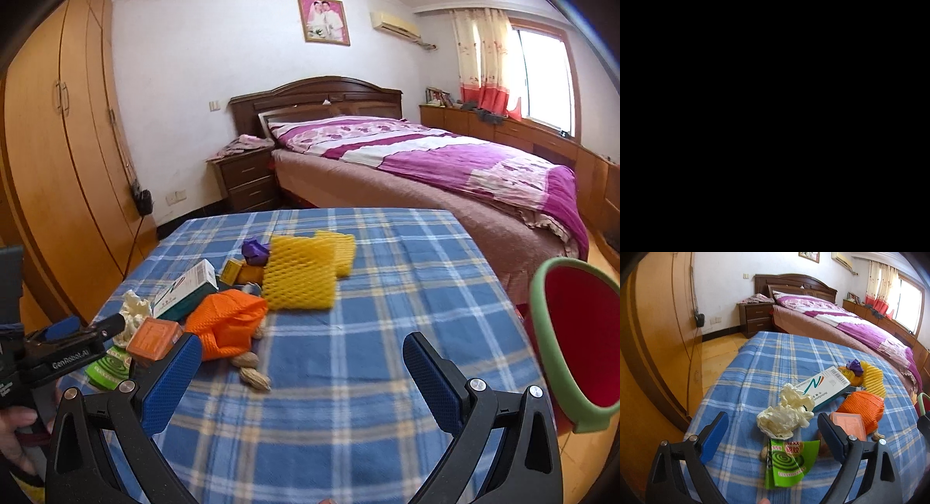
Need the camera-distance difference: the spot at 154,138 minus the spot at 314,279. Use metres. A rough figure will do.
1.2 m.
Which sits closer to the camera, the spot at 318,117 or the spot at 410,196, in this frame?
The spot at 410,196.
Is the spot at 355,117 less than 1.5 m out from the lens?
Nope.
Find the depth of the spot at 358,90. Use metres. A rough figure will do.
2.0 m.
